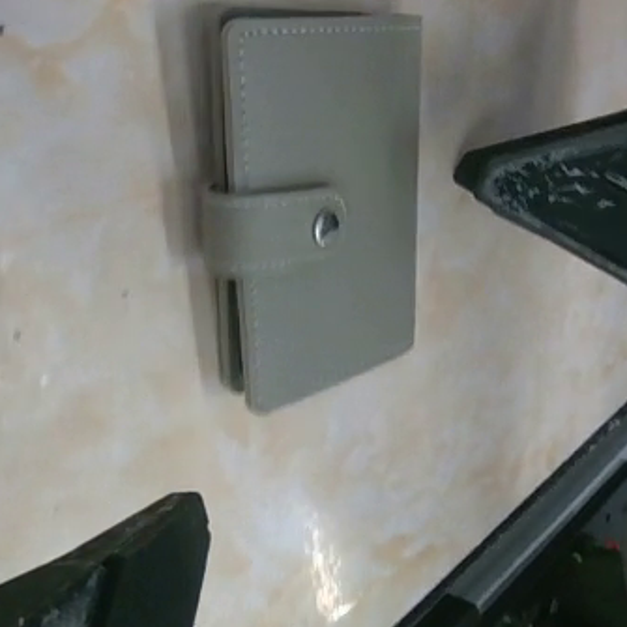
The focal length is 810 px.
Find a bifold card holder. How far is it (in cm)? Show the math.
Location: (309, 203)
Endpoints: (305, 395), (314, 15)
Span in the image = sqrt((314 - 305)^2 + (395 - 15)^2) = 380 px
Physical span ≈ 10.5 cm
Distance from the camera = focal length * physical span / span in the image = 810 * 10.5 / 380 = 22.4 cm
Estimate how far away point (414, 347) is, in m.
0.312
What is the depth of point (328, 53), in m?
0.209
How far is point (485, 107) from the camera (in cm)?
30.0
